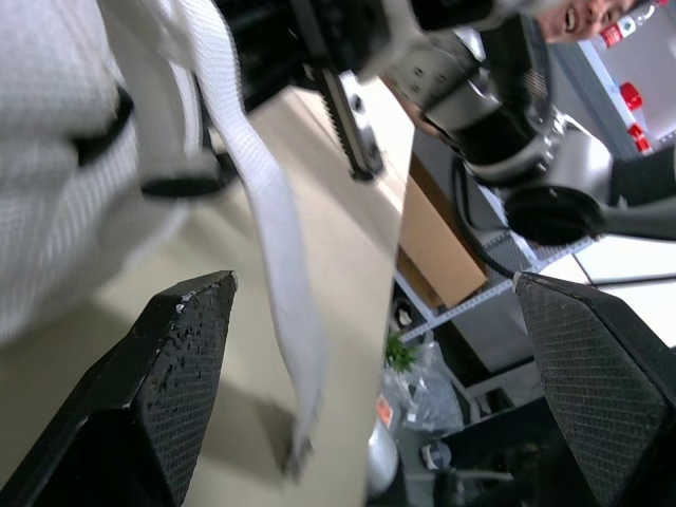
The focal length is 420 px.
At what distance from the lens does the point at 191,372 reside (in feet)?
0.242

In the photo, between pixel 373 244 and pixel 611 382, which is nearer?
pixel 611 382

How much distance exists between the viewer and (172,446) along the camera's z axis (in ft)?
0.219

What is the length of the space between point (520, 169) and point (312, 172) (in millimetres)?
127

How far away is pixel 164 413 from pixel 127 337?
0.044 feet

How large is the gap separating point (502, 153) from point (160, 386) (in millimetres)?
238

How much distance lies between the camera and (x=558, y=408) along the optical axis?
8.3 cm

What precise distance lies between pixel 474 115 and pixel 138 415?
9.08 inches

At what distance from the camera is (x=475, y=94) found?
22.6 centimetres

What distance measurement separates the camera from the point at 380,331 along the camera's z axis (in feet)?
0.676

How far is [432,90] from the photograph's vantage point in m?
0.231

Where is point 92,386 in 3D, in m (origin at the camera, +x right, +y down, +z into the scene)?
(-0.035, 0.019, 0.059)

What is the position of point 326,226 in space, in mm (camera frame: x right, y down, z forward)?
(-7, -15, 225)

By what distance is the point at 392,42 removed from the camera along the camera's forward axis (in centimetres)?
14.3

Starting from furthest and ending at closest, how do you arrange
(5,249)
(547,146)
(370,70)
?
(547,146) → (370,70) → (5,249)

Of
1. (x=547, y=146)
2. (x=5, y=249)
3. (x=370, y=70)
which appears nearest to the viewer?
(x=5, y=249)

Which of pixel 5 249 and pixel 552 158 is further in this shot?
pixel 552 158

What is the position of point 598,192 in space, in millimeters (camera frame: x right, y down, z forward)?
(158, -39, 253)

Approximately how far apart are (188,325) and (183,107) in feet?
0.156

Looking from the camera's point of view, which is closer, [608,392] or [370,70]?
[608,392]

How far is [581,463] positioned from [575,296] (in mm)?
30

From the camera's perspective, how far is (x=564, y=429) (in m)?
0.082

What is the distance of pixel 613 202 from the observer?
0.256 m
